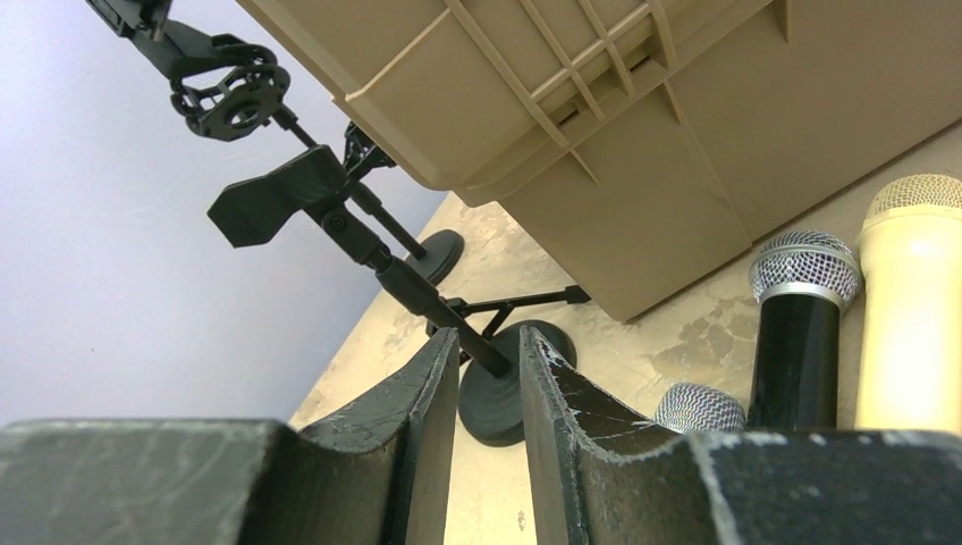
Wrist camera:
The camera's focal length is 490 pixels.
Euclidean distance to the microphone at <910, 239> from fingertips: 0.21 meters
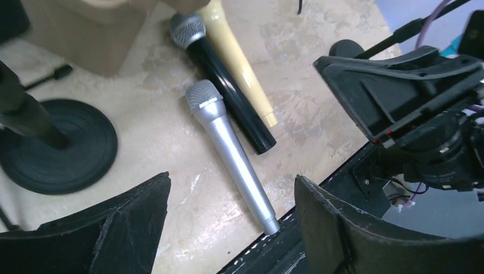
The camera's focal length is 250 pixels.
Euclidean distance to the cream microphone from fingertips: 0.30 meters
